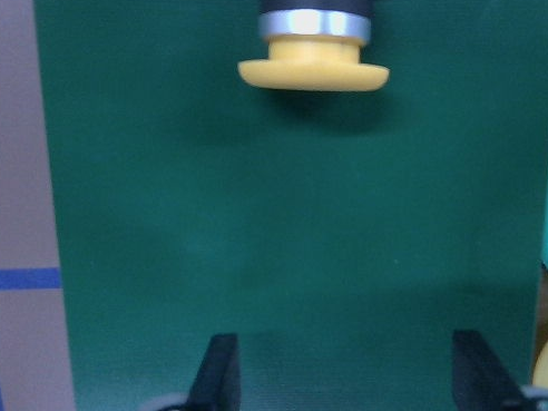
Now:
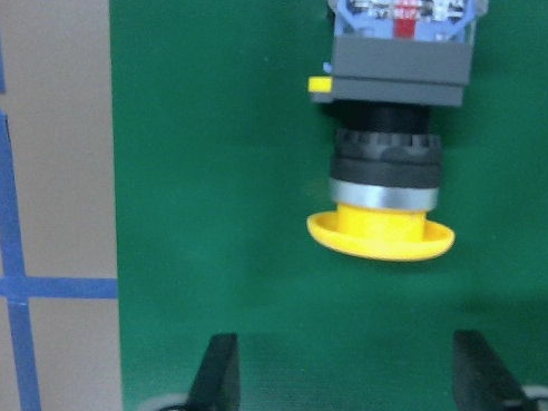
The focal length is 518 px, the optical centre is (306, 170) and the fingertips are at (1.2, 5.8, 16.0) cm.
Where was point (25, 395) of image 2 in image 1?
out of view
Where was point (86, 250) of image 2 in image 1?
[38, 239]
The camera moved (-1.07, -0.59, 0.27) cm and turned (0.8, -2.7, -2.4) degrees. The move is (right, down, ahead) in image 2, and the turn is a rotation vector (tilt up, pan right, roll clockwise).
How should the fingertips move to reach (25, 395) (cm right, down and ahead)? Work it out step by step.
Same point in image 1: out of view, so can't triangulate
Depth ~ 24.9 cm
Right of the camera = (x - centre x) * depth / focal length = (25 - 306) * 24.9 / 518 = -13.5 cm
Down from the camera = (y - centre y) * depth / focal length = (395 - 170) * 24.9 / 518 = 10.8 cm
From the fingertips = (right, down, depth) - fingertips = (-13.5, 10.8, 24.9) - (1.2, 5.8, 16.0) = (-14.7, 5.0, 8.9) cm
Would the fingertips close on that exact spot? no
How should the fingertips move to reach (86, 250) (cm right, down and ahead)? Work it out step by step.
Same point in image 1: (38, 239)
Lens distortion: small
With the camera's turn undone = (38, 239) rotated by (-0.8, 2.7, 2.4) degrees = (65, 234)
Parallax in x = 65 - 86 = -21 px
Pixels from centre = 65 - 306 = -241 px
Depth = (focal length * move right - pixels from centre * move ahead) / parallax = (518 * (-1.07) - (-241) * 0.27) / (-21) = (-554.26 - (-65.07)) / (-21) = -489.19 / (-21) = 23.3 cm
Right of the camera = (x - centre x) * depth / focal length = (86 - 306) * 23.3 / 518 = -9.9 cm
Down from the camera = (y - centre y) * depth / focal length = (250 - 170) * 23.3 / 518 = 3.6 cm
From the fingertips = (right, down, depth) - fingertips = (-9.9, 3.6, 23.3) - (1.2, 5.8, 16.0) = (-11.1, -2.2, 7.3) cm
Would the fingertips close on that exact spot? no
